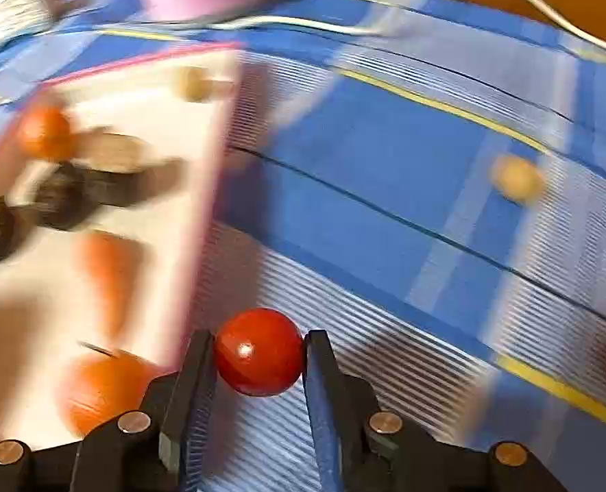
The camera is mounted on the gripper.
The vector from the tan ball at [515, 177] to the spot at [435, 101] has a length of 9.9 cm.
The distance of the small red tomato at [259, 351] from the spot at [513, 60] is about 33.7 cm.
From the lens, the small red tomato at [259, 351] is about 11.0 cm away.
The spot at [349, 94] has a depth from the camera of 28.6 cm.
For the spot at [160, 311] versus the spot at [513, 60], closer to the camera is the spot at [160, 311].
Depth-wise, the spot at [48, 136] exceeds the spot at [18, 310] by 5.7 cm.
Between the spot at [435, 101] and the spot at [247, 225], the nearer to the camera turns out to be the spot at [247, 225].
